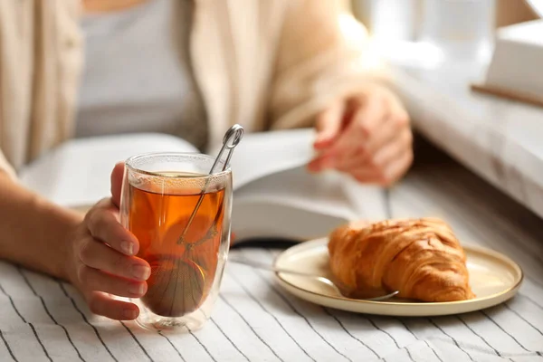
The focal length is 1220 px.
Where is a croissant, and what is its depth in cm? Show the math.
Location: (400, 260)
Edge pixels: (329, 252), (465, 267)
Size in the image = √((465 - 329)² + (267 - 252)²) = 137 px
Actual size ≈ 9.8 cm
Depth = focal length × actual size / size in the image = 1220 × 9.8 / 137 = 87.3 cm
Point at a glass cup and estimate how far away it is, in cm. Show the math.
Location: (178, 234)
Edge pixels: (173, 153), (184, 328)
Size in the image = √((184 - 173)² + (328 - 153)²) = 175 px
Actual size ≈ 12.1 cm
Depth = focal length × actual size / size in the image = 1220 × 12.1 / 175 = 84.4 cm
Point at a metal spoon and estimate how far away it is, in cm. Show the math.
Location: (304, 274)
Edge pixels: (228, 258), (393, 296)
Size in the image = √((393 - 228)² + (296 - 258)²) = 169 px
Actual size ≈ 13.2 cm
Depth = focal length × actual size / size in the image = 1220 × 13.2 / 169 = 95.3 cm
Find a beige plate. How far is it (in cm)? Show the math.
Location: (481, 280)
Edge pixels: (277, 278), (519, 285)
Size in the image = √((519 - 277)² + (285 - 278)²) = 242 px
Actual size ≈ 18.1 cm
Depth = focal length × actual size / size in the image = 1220 × 18.1 / 242 = 91.2 cm
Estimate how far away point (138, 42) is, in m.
1.36
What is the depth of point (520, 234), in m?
1.07
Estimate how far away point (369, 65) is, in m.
1.40
